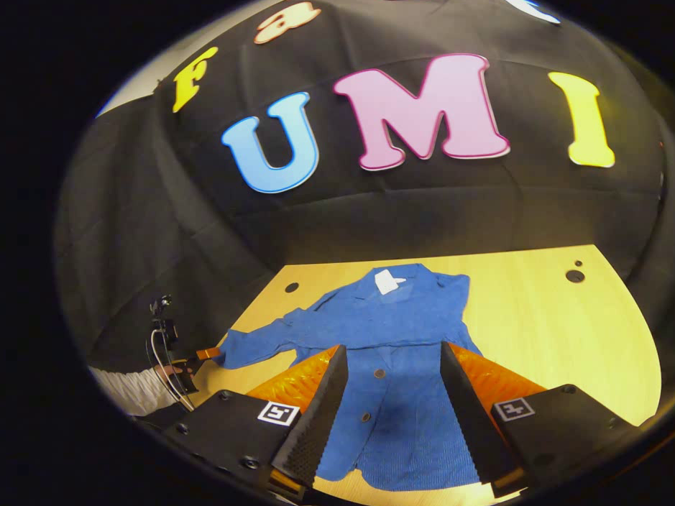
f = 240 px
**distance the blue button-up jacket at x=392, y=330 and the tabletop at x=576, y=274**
about 49.5 centimeters

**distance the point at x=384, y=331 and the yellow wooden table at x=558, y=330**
about 37.1 centimeters

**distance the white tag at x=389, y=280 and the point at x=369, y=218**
about 20.6 centimeters

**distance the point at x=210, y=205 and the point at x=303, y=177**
about 46.5 centimeters

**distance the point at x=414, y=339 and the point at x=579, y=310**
about 37.8 centimeters

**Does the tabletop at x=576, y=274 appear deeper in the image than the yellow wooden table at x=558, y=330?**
yes

